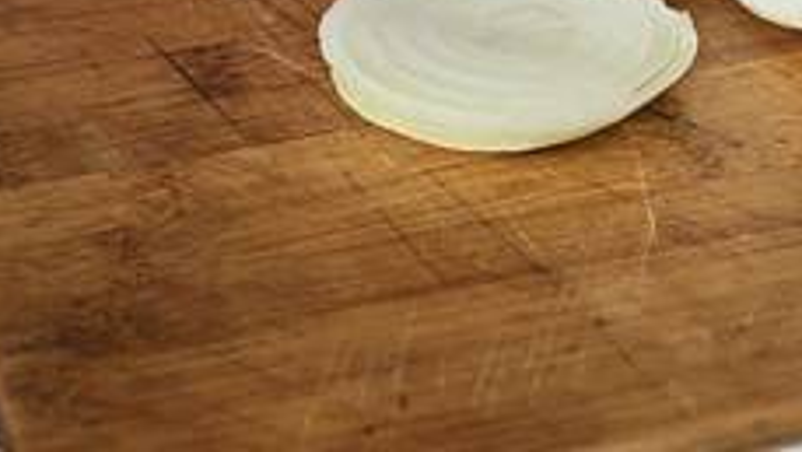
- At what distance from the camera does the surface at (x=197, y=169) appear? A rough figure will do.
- 75 cm
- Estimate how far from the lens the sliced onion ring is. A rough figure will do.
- 78 cm
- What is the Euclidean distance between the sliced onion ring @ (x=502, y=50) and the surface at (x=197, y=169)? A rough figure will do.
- 6 cm
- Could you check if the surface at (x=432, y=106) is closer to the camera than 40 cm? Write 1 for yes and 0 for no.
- 0
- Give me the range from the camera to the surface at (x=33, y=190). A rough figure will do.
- 75 cm
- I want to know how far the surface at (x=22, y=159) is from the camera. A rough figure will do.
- 75 cm
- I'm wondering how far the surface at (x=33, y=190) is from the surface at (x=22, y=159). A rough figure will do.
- 1 cm
